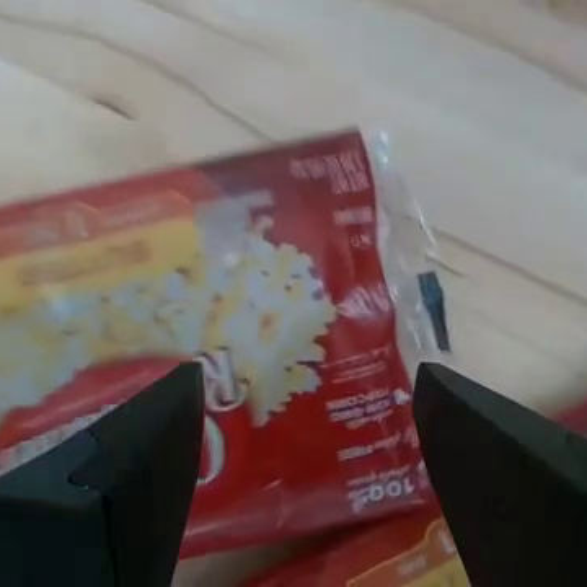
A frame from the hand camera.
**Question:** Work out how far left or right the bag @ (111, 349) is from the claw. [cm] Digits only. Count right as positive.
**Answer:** -5.1

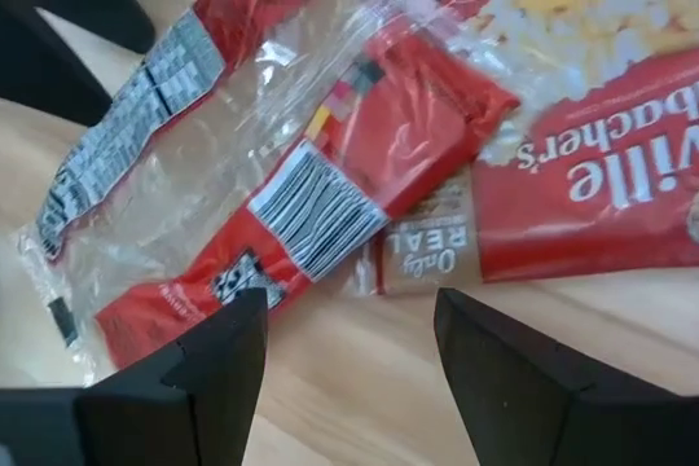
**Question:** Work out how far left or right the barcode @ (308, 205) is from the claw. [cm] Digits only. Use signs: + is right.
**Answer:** -1.3

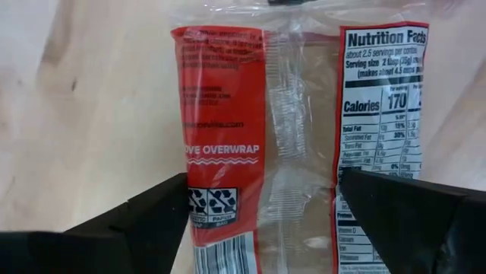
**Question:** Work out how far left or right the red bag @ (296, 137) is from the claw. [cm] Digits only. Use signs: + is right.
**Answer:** 1.2

